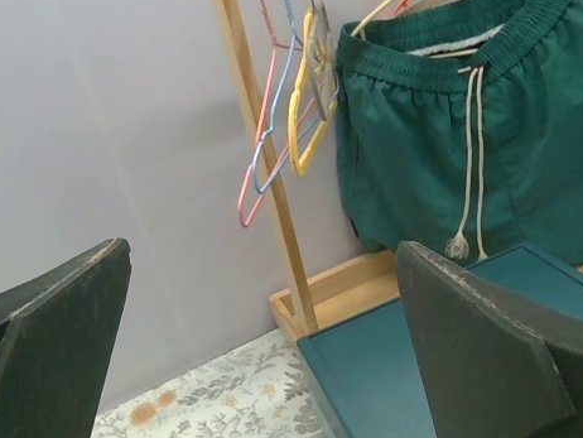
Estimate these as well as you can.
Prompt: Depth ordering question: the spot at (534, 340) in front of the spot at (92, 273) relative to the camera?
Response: yes

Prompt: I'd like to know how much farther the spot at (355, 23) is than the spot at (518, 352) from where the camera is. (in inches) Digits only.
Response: 25.0

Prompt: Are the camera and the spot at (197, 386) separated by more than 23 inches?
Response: yes

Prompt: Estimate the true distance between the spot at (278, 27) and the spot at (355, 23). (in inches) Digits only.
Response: 5.1

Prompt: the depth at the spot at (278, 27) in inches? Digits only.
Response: 26.0

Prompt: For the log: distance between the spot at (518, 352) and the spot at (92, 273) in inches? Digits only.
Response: 3.6

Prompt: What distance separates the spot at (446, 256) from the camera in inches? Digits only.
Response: 29.9

